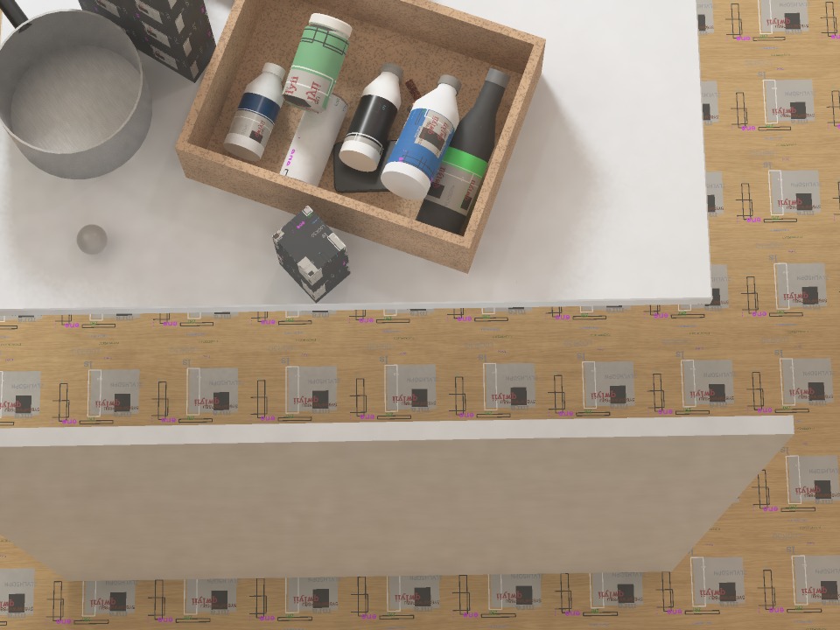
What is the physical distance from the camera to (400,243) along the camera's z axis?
2.656 metres

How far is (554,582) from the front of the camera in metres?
3.265

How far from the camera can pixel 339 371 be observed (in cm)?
335.4

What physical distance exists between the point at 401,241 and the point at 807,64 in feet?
3.723

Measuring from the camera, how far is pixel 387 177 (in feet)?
8.492

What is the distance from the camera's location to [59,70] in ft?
9.030

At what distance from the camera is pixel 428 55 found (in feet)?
9.036

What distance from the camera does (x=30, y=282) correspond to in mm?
2683

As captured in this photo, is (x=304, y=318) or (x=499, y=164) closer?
(x=499, y=164)

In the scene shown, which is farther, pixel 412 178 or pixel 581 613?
pixel 581 613

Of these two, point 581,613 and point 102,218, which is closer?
point 102,218

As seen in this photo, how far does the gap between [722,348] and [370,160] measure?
36.75 inches

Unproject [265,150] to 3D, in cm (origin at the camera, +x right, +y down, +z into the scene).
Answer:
(-20.7, -22.1, 272.3)

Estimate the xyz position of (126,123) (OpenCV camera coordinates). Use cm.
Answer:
(-37.8, -24.6, 261.7)

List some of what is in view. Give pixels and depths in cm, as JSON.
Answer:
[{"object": "jar", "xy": [317, 63], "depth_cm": 262.7}, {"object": "bottle", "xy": [373, 120], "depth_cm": 266.9}]

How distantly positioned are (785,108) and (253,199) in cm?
115.3

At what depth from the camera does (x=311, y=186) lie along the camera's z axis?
2586 mm

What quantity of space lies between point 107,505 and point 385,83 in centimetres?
66.4
